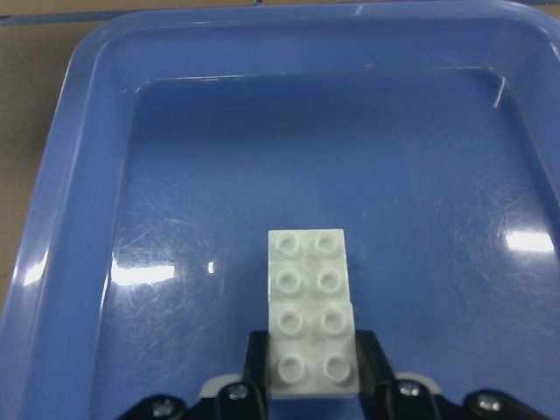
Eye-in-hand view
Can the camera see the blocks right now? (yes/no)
Yes
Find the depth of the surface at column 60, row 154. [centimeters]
17.8
